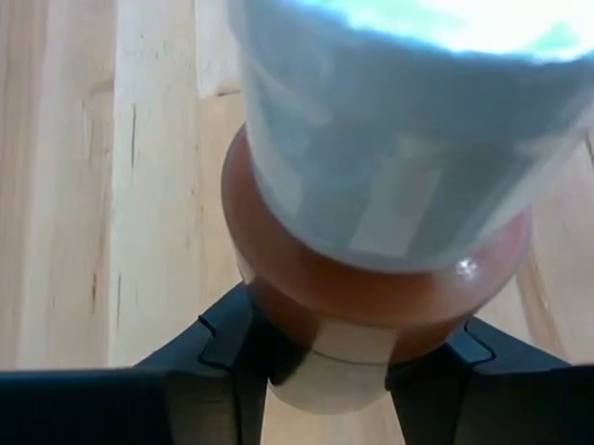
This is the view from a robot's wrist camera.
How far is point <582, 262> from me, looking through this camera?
Around 16.4cm.

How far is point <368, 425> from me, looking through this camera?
Around 15.7cm.

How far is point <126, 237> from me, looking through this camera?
Around 19.1cm.

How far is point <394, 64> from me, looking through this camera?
Around 3.8cm.

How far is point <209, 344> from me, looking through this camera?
Around 6.5cm.

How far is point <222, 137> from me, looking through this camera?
Around 19.8cm.

